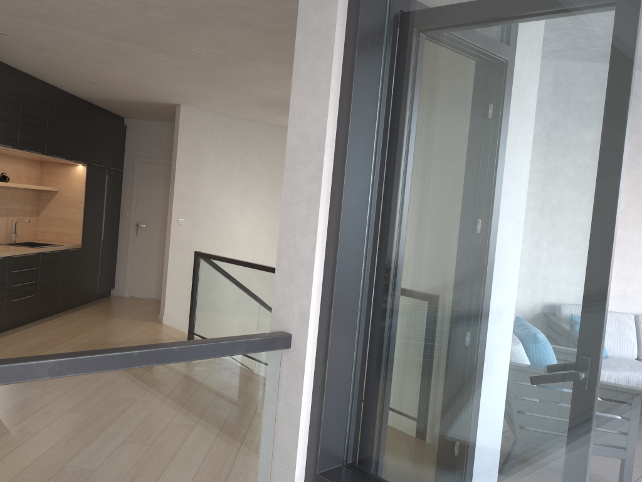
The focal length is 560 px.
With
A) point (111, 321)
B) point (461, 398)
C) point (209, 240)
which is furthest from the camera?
point (209, 240)

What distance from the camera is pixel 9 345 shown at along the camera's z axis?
5328 millimetres

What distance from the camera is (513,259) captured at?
1.50 m

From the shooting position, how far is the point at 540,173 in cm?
145

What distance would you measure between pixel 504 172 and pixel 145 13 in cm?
291

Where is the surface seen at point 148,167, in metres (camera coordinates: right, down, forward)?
(-2.61, -1.11, 8.42)

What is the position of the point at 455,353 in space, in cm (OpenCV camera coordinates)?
(39, 33, 162)

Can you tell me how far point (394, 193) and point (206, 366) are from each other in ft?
2.64

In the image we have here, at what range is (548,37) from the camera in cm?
145

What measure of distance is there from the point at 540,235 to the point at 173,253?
5.95 m

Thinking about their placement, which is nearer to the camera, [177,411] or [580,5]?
[580,5]

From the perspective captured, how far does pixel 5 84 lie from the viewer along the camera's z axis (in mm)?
5368

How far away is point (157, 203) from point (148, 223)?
334 millimetres

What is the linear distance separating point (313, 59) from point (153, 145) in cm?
705

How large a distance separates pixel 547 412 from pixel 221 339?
945 mm

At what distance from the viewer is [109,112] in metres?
7.86

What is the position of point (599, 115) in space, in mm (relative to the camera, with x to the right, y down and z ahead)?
(677, -304, 1351)

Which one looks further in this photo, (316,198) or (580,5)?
(316,198)

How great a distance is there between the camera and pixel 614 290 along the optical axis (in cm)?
131

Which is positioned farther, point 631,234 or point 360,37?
point 360,37

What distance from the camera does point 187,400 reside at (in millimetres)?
1663

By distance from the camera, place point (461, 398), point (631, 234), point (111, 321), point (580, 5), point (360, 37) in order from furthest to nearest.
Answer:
point (111, 321) > point (360, 37) > point (461, 398) > point (580, 5) > point (631, 234)

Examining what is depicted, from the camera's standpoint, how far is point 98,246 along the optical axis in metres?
7.78
